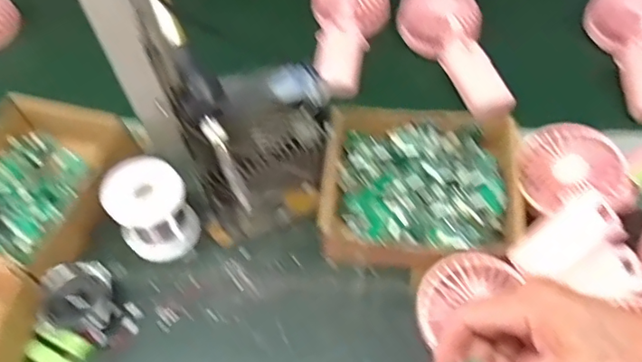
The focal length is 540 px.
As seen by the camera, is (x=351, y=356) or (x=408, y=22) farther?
(x=408, y=22)

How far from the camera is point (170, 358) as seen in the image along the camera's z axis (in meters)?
0.446

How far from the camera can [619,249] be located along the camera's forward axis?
440 mm

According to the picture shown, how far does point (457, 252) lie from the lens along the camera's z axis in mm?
433

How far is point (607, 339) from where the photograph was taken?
10.94 inches

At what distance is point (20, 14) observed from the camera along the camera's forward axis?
0.723 m

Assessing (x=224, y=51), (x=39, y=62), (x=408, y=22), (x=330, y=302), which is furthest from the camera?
(x=224, y=51)

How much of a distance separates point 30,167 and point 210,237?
203mm

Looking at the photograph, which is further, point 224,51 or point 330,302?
point 224,51

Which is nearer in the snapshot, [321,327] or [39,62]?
[321,327]

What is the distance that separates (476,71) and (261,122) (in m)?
0.255

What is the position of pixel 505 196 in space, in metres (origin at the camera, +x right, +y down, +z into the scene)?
(0.160, 0.014, 0.473)

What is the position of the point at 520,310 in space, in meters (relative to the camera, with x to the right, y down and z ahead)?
(0.109, 0.071, 0.297)

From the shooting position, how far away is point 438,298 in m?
0.417

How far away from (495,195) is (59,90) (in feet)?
1.989

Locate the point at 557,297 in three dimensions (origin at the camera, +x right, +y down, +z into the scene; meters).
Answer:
(0.126, 0.062, 0.291)

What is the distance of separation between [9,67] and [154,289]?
17.12 inches

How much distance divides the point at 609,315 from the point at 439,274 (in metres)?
0.151

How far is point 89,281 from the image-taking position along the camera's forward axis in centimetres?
46.1

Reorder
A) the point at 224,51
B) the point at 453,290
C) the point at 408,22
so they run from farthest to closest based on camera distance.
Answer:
the point at 224,51 > the point at 408,22 > the point at 453,290

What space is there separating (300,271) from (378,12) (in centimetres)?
33.1

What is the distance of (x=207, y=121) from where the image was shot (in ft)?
1.239

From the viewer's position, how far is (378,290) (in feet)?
1.511
